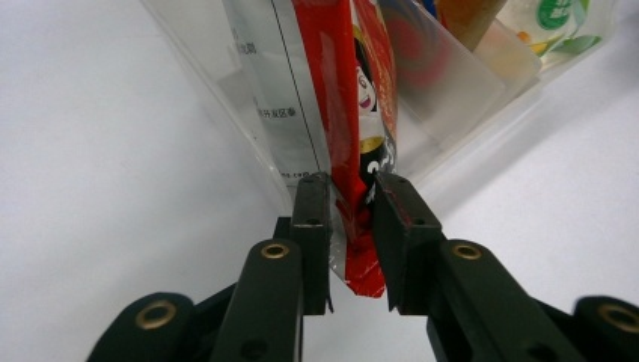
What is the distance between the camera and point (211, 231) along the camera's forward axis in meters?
0.178

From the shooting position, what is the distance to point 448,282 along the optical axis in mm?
67

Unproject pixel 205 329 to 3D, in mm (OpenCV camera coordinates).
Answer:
(-23, 29, 65)

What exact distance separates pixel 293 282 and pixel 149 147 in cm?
16.6

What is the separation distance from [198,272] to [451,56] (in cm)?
16.8

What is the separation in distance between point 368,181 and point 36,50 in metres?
0.236

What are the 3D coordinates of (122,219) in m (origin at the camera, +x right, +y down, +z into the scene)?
(-0.106, 0.020, 0.176)

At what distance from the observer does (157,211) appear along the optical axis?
0.586 ft

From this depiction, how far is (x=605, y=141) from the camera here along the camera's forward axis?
0.735 feet

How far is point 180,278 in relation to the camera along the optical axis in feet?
0.550

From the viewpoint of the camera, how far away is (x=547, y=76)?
0.624ft

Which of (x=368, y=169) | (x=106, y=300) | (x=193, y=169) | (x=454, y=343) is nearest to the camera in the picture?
(x=454, y=343)

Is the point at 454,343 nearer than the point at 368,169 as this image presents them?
Yes

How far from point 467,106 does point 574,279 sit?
0.392 feet

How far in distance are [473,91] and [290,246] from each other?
13.8cm

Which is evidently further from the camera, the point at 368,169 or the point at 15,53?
the point at 15,53

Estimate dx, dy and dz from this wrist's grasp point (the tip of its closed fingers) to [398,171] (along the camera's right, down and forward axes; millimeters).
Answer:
(38, -14, 86)

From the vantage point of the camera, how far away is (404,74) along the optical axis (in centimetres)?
19.7

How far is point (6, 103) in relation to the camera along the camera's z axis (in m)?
0.193

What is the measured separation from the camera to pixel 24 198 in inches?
6.91

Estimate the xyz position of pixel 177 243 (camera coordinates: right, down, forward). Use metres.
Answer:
(-0.076, 0.033, 0.174)

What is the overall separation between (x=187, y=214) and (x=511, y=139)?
209 mm

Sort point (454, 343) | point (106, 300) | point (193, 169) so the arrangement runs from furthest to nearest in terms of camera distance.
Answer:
1. point (193, 169)
2. point (106, 300)
3. point (454, 343)

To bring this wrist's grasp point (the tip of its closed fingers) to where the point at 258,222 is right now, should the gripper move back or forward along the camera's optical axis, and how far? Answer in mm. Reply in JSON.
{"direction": "forward", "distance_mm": 68}

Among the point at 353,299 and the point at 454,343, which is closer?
the point at 454,343

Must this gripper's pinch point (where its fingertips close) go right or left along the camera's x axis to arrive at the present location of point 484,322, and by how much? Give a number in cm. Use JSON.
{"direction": "right", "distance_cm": 1.7}

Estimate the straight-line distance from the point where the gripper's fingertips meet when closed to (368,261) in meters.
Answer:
0.023
